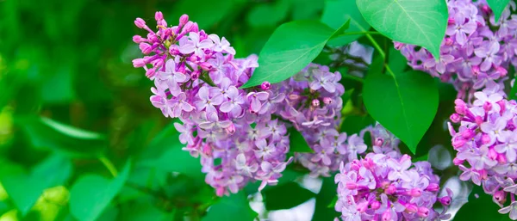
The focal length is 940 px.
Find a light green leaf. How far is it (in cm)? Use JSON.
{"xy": [290, 50], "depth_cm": 53.4}
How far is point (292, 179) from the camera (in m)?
0.630
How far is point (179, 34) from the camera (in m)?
0.517
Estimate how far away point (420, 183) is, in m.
0.502
